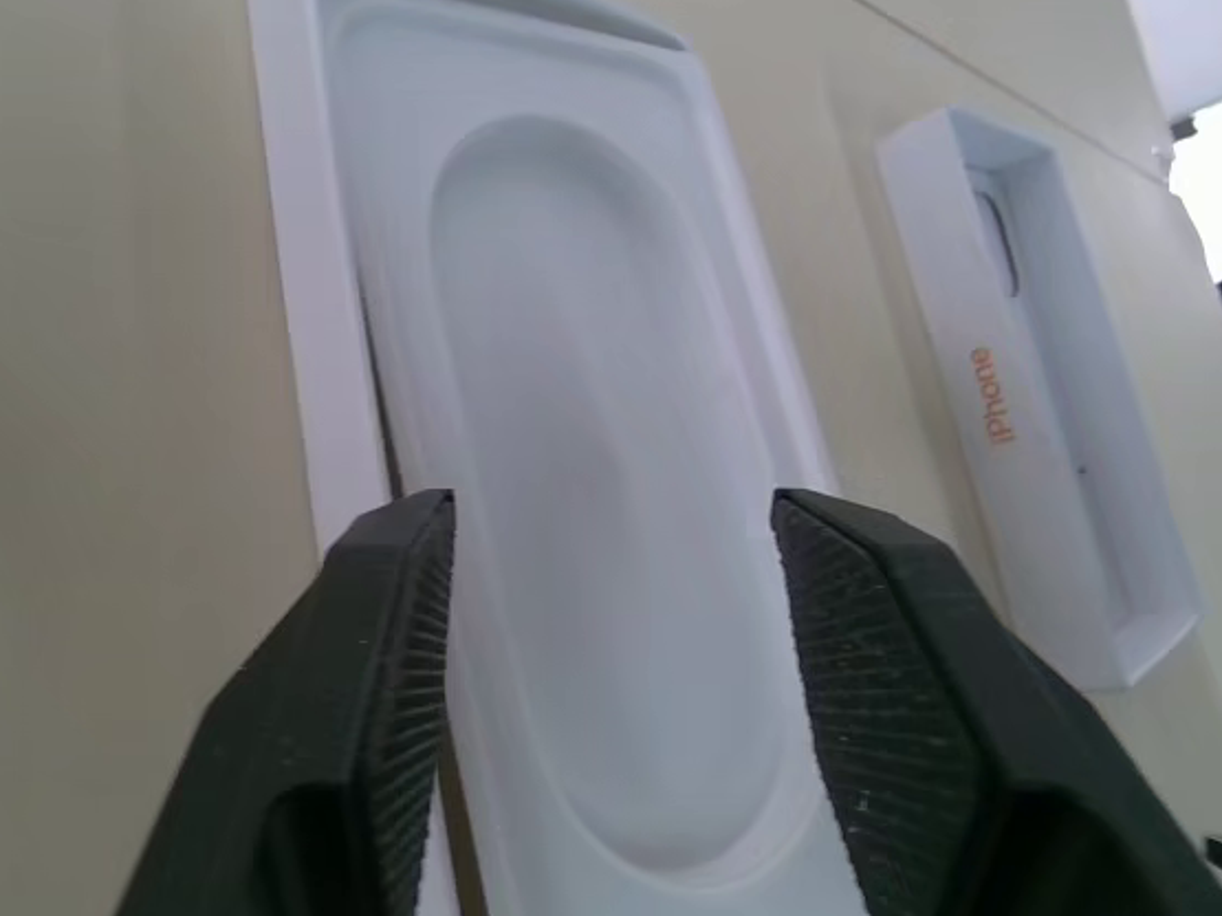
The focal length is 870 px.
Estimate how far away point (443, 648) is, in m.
0.087
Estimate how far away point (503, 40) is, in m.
0.178
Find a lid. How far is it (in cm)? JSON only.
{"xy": [1040, 441], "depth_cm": 26.8}
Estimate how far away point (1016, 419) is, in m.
0.270
